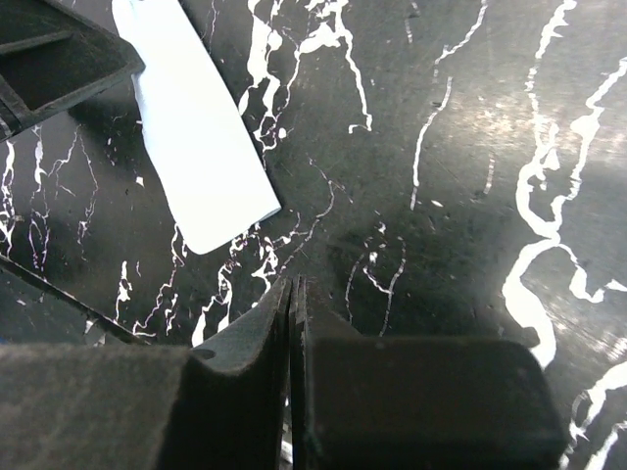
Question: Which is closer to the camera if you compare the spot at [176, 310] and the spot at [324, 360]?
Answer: spot at [324, 360]

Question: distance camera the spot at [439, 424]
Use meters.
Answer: 0.030

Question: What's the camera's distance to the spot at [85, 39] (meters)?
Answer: 0.167

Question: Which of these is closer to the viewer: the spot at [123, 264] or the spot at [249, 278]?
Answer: spot at [249, 278]

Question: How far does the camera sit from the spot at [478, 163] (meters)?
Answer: 0.152

